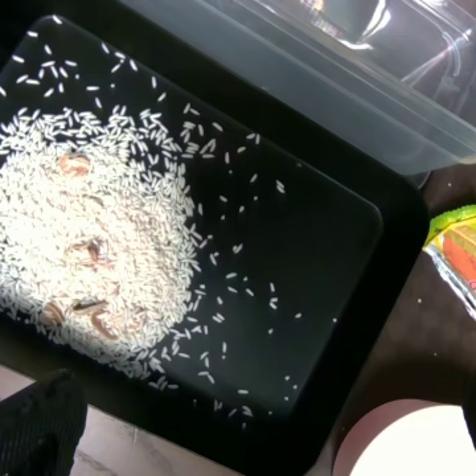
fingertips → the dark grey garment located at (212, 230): Dark grey garment not visible
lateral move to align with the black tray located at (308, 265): 1.0 inches to the right
